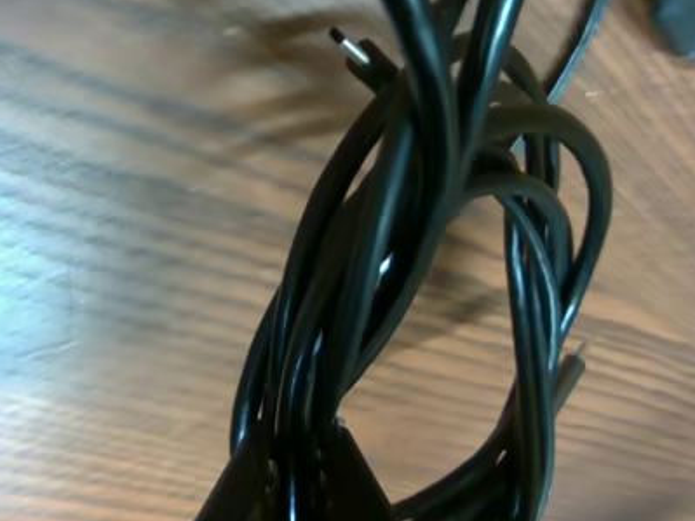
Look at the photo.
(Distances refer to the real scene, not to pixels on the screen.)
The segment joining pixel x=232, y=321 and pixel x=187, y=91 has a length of 7 cm.
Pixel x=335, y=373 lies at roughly 9 cm from the camera.
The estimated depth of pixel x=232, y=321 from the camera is 18 cm.
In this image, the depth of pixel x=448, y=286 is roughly 20 cm.
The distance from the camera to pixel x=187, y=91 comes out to 13 cm.
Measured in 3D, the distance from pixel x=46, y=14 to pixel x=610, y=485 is 34 cm.
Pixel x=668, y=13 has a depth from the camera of 17 cm.
